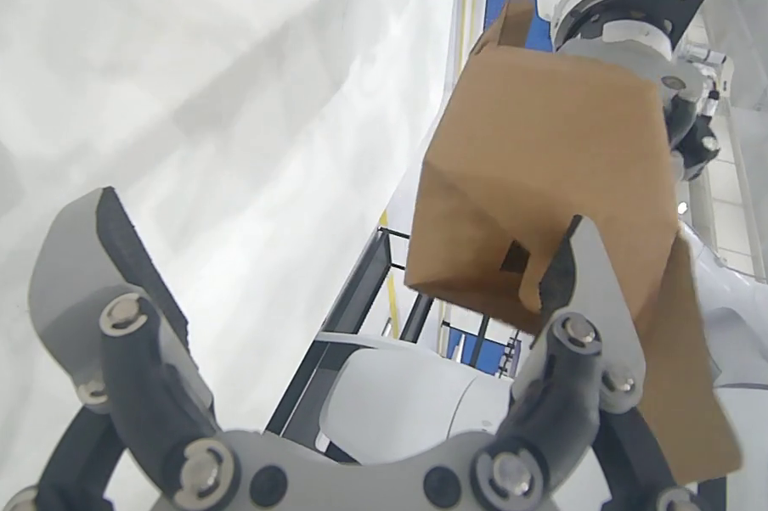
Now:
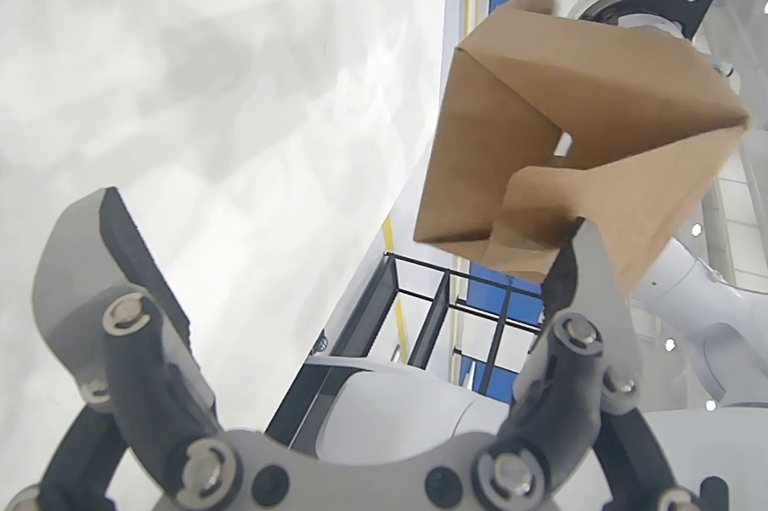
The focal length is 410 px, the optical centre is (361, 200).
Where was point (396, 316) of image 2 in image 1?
[388, 290]
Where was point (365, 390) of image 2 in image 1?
[367, 366]
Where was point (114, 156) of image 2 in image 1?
[131, 143]
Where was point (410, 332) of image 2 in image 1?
[402, 305]
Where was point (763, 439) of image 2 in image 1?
[759, 419]
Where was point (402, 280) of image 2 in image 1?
[395, 255]
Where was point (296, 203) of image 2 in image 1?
[308, 186]
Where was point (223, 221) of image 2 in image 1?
[238, 208]
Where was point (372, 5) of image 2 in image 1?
out of view
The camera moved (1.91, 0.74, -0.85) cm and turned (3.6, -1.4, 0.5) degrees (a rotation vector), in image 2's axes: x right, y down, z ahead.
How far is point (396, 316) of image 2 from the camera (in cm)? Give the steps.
Same point in image 1: (388, 290)
Lens distortion: small
Corrected for the turn = (388, 290) rotated by (-3.6, 1.4, -0.5) degrees = (400, 317)
Shift in x = 400 - 396 = 4 px, too small to triangulate
Estimated depth ≈ 280.3 cm
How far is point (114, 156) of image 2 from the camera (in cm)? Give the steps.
Same point in image 1: (131, 143)
Lens distortion: small
Corrected for the turn = (131, 143) rotated by (-3.6, 1.4, -0.5) degrees = (145, 172)
Shift in x = 145 - 114 = 31 px
Pixels from centre = 145 - 361 = -216 px
Depth = (focal length * move right - pixels from centre * move ahead) / shift = (410 * 1.91 - (-216) * (-0.85)) / 31 = (783.1 - 183.6) / 31 = 599.5 / 31 = 19.3 cm
